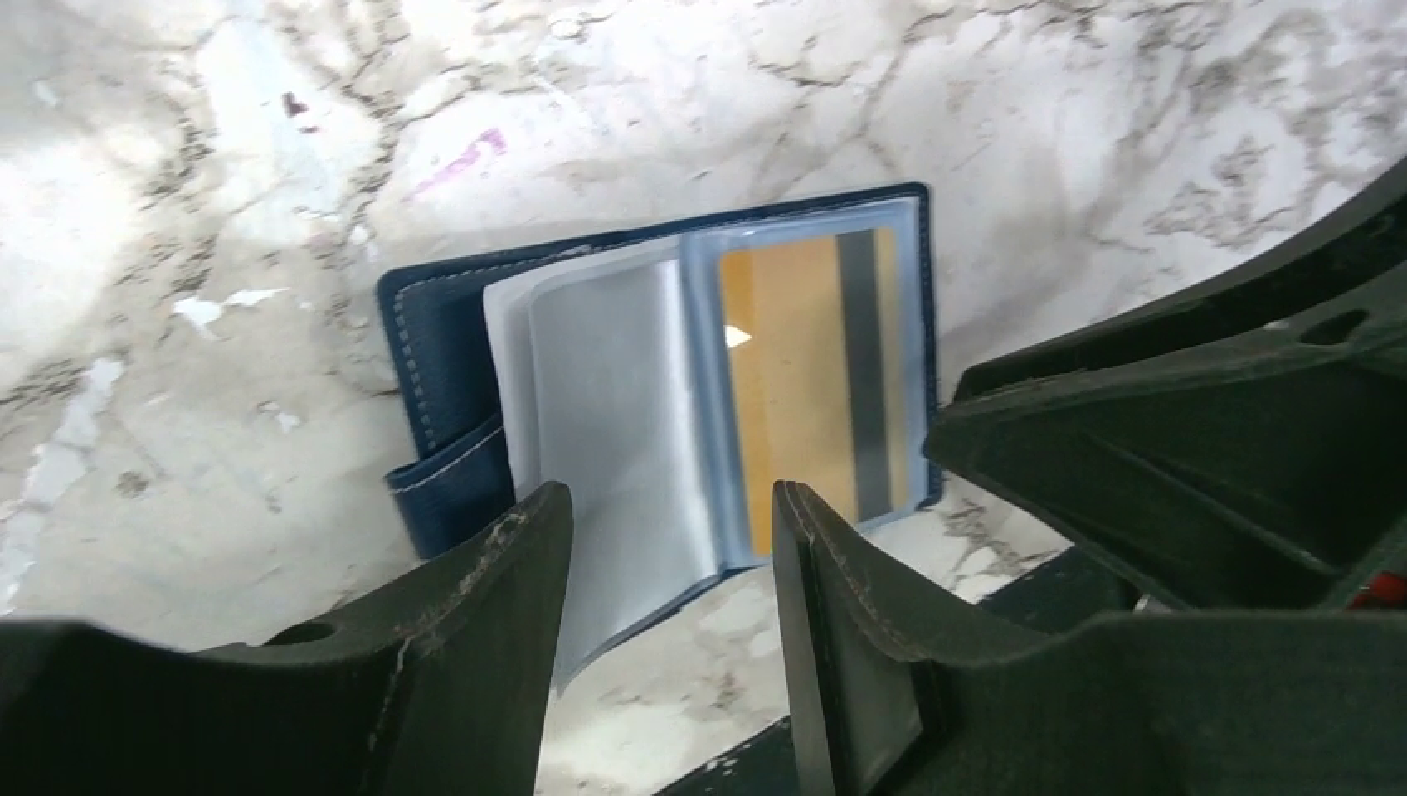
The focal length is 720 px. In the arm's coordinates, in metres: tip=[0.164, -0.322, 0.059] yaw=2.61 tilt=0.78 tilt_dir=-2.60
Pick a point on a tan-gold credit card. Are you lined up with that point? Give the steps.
Tan-gold credit card: at (813, 314)
Spot straight below the gripper: (625, 460)
Offset right in the picture ~ 0.055 m
Offset up in the picture ~ 0.033 m
Picture right, in the arm's axes = (cos(yaw), sin(yaw)) = (cos(2.61), sin(2.61)) = (-0.862, 0.507)
Picture up, in the arm's axes = (-sin(yaw), cos(yaw)) = (-0.507, -0.862)
Move = offset right * picture right + offset up * picture up = 0.055 * (-0.862, 0.507) + 0.033 * (-0.507, -0.862) = (-0.064, -0.001) m
New position = tip + move = (0.164, -0.322) + (-0.064, -0.001) = (0.100, -0.323) m
Length of the move = sqrt((-0.064)**2 + (-0.001)**2) = 0.064 m
Lined up (within 0.02 m)? 0.064 >= 0.02, so no
